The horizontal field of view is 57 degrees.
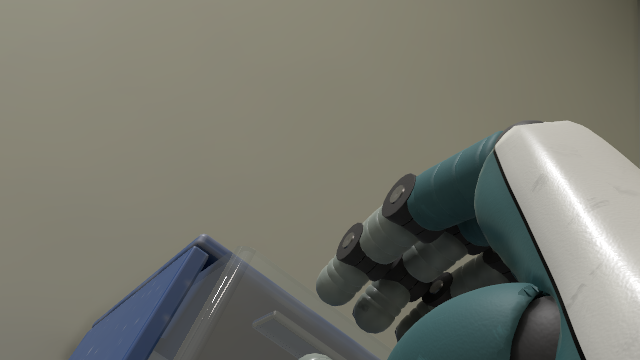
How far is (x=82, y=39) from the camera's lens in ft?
1.486

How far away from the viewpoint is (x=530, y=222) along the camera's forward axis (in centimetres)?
10.8

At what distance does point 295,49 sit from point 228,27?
0.073m

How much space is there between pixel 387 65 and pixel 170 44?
0.852 ft

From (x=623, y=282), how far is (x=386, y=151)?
51.9 cm

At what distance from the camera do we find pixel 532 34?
0.905m

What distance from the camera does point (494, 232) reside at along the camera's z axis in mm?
120

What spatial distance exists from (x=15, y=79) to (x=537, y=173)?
1.296ft

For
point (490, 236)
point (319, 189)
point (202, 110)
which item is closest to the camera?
point (490, 236)

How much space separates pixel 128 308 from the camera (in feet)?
0.897

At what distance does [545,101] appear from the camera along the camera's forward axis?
2.753ft

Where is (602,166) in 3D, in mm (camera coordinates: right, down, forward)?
(53, -3, 111)

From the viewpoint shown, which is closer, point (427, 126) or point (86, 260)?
point (86, 260)

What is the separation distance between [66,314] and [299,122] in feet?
0.873

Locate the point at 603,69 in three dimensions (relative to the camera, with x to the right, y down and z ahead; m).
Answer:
(0.484, -0.189, 1.006)

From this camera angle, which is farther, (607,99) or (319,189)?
(607,99)

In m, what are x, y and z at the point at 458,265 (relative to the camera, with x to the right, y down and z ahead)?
(0.139, 0.086, 0.591)

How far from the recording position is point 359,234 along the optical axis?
18.7 centimetres

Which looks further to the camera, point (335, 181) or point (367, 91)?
point (367, 91)

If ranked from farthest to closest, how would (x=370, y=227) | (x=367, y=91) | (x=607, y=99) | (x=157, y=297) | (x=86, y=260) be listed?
(x=607, y=99), (x=367, y=91), (x=86, y=260), (x=157, y=297), (x=370, y=227)

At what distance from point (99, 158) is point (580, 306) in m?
0.389

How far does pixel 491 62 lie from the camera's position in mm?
797

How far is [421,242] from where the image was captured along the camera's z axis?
193 mm
